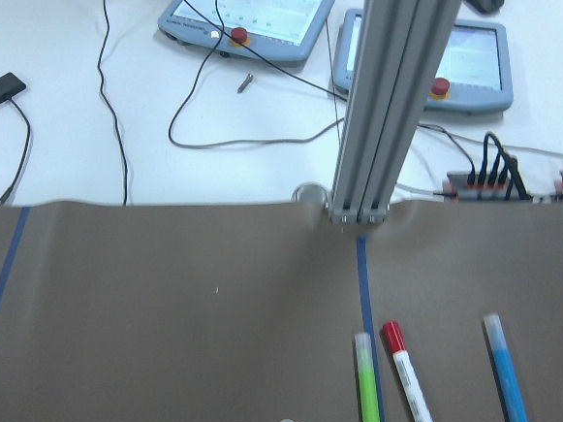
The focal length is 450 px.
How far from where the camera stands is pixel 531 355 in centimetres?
45.4

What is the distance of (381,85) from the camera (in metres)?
0.372

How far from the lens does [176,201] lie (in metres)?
0.679

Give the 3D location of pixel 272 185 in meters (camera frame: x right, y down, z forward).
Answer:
(-0.013, -0.039, 0.695)

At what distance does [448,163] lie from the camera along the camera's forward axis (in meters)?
0.718

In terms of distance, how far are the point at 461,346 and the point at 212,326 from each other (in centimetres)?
25.8

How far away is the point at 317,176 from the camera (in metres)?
0.704

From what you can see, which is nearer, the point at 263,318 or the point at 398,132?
the point at 398,132

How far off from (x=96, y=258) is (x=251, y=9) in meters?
0.587

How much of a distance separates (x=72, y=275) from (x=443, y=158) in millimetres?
563

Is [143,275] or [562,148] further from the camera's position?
[562,148]

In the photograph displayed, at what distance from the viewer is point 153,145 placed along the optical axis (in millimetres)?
737

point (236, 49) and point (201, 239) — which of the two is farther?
point (236, 49)

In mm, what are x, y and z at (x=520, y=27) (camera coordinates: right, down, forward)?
(471, -361, 889)

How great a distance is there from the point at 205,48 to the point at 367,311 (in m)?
0.611

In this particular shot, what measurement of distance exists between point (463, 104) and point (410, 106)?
405 mm

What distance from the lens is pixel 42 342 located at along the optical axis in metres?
0.458

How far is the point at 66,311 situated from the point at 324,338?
0.274 metres

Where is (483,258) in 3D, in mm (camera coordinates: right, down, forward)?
(230, 54, 512)

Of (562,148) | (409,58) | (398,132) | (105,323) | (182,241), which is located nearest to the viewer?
(409,58)

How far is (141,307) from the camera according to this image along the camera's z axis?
1.574ft

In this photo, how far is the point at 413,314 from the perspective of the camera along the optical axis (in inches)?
18.76

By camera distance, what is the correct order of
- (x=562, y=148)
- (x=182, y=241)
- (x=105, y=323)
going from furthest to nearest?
(x=562, y=148) → (x=182, y=241) → (x=105, y=323)
